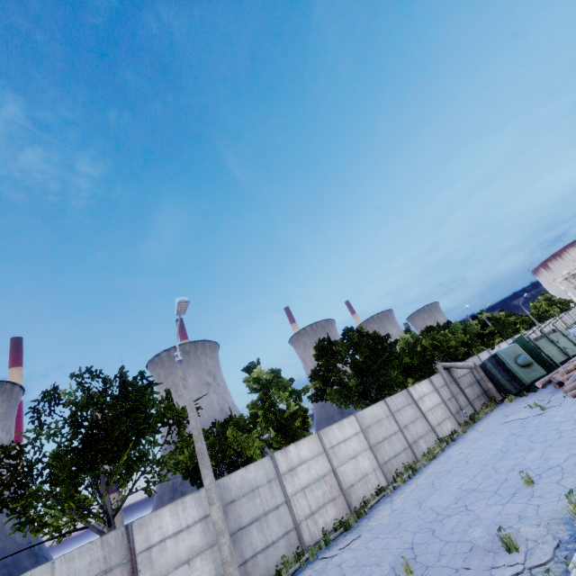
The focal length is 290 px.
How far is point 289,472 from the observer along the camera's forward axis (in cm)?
1312

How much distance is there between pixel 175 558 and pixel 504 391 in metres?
24.1

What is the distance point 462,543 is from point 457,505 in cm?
244

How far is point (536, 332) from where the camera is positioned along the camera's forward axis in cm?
6238

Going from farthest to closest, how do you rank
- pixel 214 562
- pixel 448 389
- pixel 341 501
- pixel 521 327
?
1. pixel 521 327
2. pixel 448 389
3. pixel 341 501
4. pixel 214 562

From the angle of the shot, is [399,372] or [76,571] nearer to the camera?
[76,571]

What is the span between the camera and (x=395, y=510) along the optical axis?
11.4m

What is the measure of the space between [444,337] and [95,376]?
107 ft

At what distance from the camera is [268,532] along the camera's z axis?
11.4m

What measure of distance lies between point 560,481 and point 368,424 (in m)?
9.61

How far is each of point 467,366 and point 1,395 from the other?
97414mm

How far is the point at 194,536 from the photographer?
1028cm

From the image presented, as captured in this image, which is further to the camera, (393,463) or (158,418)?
(393,463)

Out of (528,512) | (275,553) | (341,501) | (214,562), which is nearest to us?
(528,512)

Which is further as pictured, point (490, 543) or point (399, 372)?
point (399, 372)

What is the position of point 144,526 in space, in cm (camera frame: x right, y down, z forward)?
(-490, 812, 983)

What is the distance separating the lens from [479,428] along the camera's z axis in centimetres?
1773

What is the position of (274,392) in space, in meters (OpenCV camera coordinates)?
(-0.76, 6.12, 16.80)

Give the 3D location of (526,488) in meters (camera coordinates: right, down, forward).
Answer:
(6.97, 5.84, 8.41)

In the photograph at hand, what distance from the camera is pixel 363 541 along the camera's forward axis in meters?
10.1

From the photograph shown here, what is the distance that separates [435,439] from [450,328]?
17382 mm

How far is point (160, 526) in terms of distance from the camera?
10.0 meters

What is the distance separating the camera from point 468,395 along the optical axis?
898 inches
